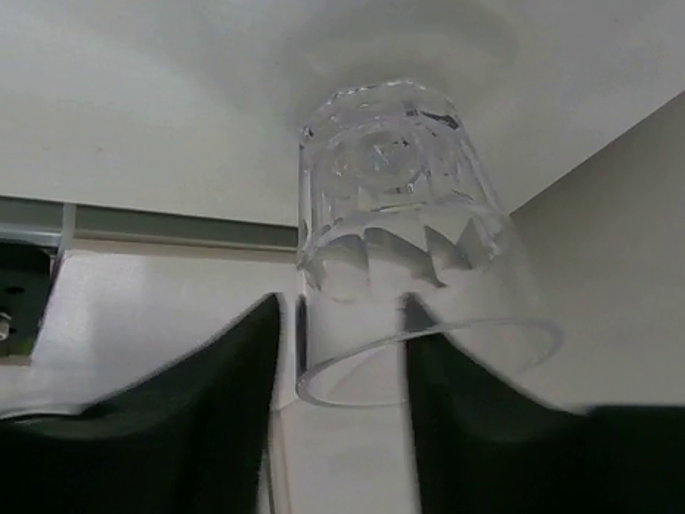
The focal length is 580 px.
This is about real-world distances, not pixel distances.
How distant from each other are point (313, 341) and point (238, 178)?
0.07 meters

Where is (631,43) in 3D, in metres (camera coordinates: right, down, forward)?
(0.077, -0.057, 0.147)

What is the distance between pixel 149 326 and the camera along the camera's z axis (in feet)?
0.88

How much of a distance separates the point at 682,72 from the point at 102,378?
310 mm

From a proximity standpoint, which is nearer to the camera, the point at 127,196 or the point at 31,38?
the point at 31,38

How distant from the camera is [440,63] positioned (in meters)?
0.14

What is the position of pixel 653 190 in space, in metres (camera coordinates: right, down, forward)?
(0.114, -0.024, 0.205)

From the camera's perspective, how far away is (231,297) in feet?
0.82

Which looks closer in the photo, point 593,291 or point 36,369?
point 593,291

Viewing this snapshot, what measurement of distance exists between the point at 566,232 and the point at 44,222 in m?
0.20

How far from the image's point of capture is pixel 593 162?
22.4 cm

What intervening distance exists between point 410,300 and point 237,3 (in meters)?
0.07

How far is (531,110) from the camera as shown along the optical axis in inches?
6.64

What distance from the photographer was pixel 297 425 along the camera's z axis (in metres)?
0.46

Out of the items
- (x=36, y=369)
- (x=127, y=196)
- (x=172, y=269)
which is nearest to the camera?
(x=127, y=196)

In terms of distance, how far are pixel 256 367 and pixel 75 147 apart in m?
0.08

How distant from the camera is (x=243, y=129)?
15.7 centimetres

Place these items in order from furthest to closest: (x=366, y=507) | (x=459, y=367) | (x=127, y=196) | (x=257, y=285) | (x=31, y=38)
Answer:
(x=366, y=507) → (x=257, y=285) → (x=127, y=196) → (x=31, y=38) → (x=459, y=367)

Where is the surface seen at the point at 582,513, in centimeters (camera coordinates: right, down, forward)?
(1.5, 1.6, 3.6)

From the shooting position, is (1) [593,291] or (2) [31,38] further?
(1) [593,291]

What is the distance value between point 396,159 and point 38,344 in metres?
0.20

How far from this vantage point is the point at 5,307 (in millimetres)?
217

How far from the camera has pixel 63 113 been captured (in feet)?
0.46
